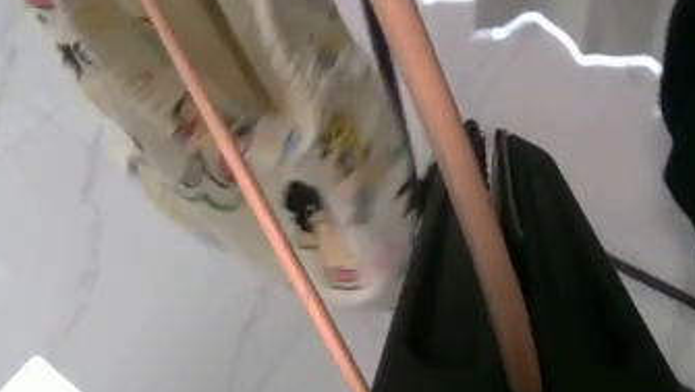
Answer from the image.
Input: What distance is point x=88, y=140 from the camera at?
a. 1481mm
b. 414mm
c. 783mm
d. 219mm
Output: a
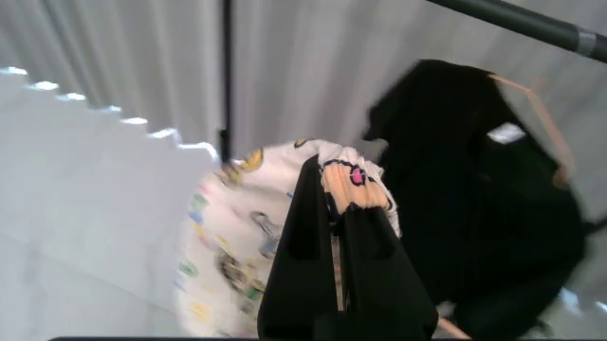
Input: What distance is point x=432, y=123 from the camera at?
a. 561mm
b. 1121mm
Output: a
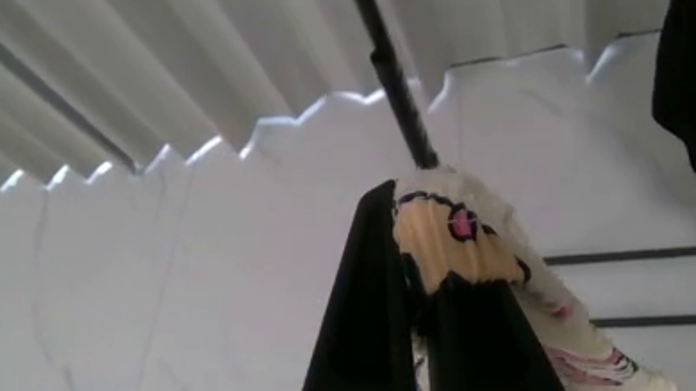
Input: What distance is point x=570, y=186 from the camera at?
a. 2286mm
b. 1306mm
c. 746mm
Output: b
